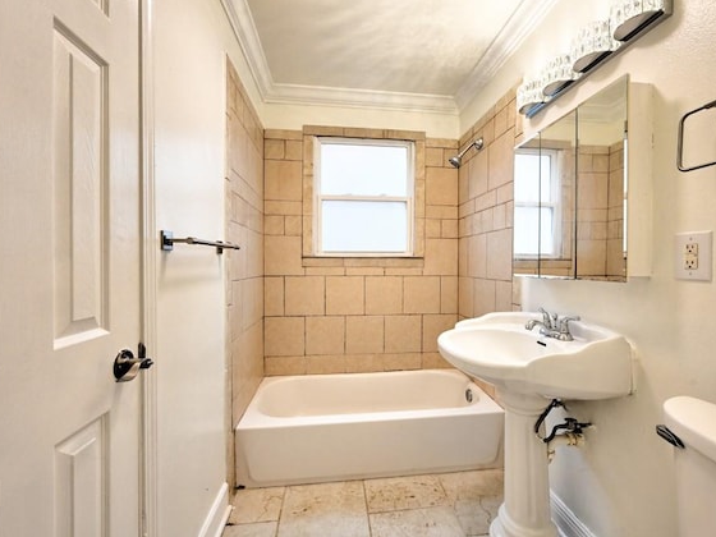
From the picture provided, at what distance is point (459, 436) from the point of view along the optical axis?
1.86 metres

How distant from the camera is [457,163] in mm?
2443

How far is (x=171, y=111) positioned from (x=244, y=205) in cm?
87

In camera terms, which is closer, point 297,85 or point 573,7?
point 573,7

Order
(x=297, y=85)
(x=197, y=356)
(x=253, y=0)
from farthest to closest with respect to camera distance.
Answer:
(x=297, y=85)
(x=253, y=0)
(x=197, y=356)

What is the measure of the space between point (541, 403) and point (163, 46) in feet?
5.84

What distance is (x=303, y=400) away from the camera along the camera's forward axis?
94.8 inches

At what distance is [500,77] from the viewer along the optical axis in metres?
1.94

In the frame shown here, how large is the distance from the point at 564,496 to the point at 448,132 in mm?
2367

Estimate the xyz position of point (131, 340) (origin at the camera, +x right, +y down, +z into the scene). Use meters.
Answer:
(-0.57, 0.18, 0.87)

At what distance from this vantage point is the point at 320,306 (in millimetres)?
2509

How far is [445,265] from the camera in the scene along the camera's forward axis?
258 centimetres

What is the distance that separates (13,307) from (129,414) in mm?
450

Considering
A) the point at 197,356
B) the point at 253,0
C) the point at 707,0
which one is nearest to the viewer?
the point at 707,0

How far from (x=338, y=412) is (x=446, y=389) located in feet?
2.69

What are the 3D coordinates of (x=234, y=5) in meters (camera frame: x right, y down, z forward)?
(-0.57, -1.22, 1.56)

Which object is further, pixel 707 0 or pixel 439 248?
pixel 439 248

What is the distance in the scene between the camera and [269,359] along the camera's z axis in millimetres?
2478

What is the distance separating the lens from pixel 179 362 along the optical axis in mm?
1160

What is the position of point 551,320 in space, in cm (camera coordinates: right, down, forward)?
(84, 22, 139)

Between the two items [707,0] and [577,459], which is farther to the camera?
[577,459]

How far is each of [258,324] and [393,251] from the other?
44.3 inches

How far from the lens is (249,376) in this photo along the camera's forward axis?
6.76ft
